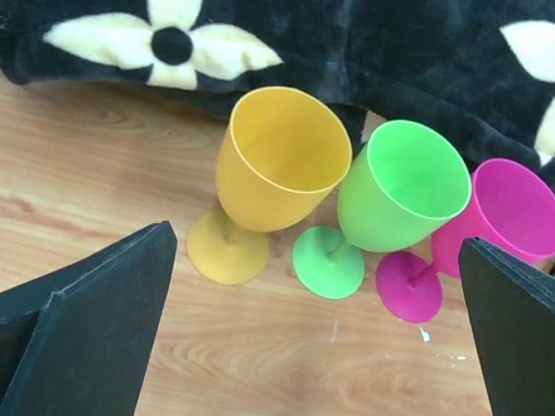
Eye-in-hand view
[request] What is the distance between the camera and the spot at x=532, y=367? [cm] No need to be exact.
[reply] 10cm
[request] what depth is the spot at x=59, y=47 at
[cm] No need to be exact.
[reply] 35cm
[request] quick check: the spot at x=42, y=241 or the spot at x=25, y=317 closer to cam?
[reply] the spot at x=25, y=317
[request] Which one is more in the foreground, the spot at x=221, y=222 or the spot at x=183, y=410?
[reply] the spot at x=183, y=410
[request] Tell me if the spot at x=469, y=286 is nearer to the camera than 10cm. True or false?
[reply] false
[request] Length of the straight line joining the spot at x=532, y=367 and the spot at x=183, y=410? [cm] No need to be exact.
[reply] 32cm
